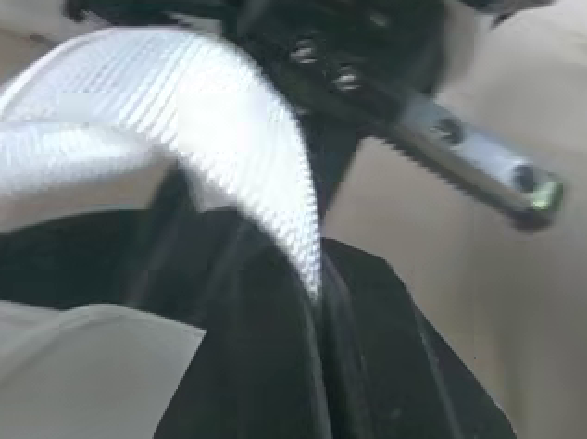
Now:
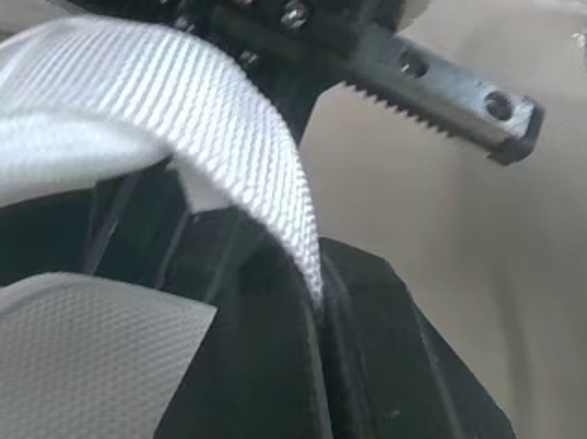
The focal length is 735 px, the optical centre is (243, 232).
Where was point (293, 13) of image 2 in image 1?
[346, 78]
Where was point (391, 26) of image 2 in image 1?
[431, 92]
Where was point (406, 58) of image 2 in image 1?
[443, 125]
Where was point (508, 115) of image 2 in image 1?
[533, 188]
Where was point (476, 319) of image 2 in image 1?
[480, 370]
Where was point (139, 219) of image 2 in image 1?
[187, 259]
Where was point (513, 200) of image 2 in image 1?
[524, 255]
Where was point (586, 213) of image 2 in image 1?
out of view
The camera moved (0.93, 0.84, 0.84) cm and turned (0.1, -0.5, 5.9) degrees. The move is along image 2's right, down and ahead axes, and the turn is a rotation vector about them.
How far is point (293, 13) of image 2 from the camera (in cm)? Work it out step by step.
Match in image 1: (346, 78)
Lens distortion: small
Corrected for the turn = (346, 78) rotated by (-0.1, 0.5, -5.9) degrees = (336, 69)
Parallax in y = 69 − 13 = 56 px
Pixels from centre = 69 − 232 = -163 px
Depth = (focal length × move down − pixels from centre × move ahead) / parallax = (735 × 0.84 − (-163) × 0.84) / 56 = (617.4 − (-136.92)) / 56 = 754.32 / 56 = 13.5 cm
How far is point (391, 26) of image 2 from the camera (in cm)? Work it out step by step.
Match in image 1: (431, 92)
Lens distortion: small
Corrected for the turn = (431, 92) rotated by (-0.1, 0.5, -5.9) degrees = (422, 74)
Parallax in y = 74 − 26 = 48 px
Pixels from centre = 74 − 232 = -158 px
Depth = (focal length × move down − pixels from centre × move ahead) / parallax = (735 × 0.84 − (-158) × 0.84) / 48 = (617.4 − (-132.72)) / 48 = 750.12 / 48 = 15.6 cm
